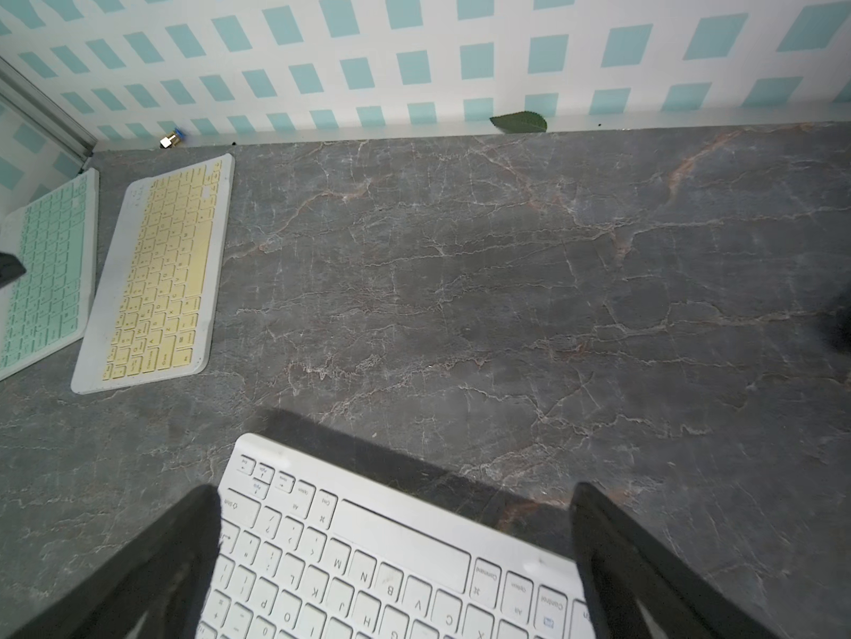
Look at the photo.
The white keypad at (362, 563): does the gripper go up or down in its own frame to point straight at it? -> Shift down.
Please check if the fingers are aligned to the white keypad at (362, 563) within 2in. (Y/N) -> N
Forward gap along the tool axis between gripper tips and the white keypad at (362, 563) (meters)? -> Roughly 0.061m.
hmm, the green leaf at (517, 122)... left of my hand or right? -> The answer is right.
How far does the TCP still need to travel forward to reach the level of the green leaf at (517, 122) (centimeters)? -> 34.8cm forward.
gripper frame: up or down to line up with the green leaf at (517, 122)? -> The gripper should go up.
